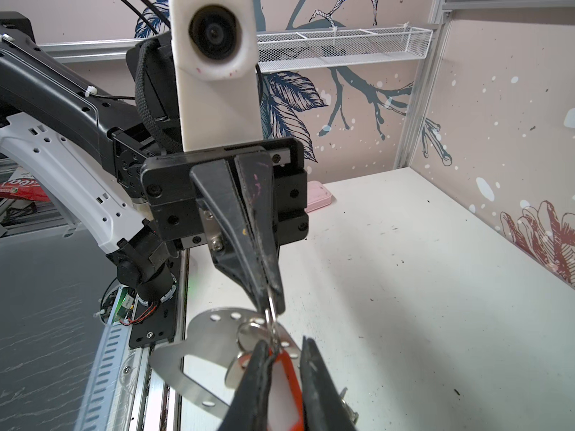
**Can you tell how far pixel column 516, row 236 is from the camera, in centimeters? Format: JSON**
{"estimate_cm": 57.2}

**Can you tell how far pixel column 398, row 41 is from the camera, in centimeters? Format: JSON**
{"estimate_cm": 59.8}

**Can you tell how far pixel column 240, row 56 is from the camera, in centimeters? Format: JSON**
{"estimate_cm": 11.2}

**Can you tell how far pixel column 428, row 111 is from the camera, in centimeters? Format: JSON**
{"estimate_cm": 73.9}

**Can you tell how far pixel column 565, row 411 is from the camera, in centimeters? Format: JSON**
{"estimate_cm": 32.7}

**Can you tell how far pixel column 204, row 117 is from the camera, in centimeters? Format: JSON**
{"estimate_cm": 13.8}

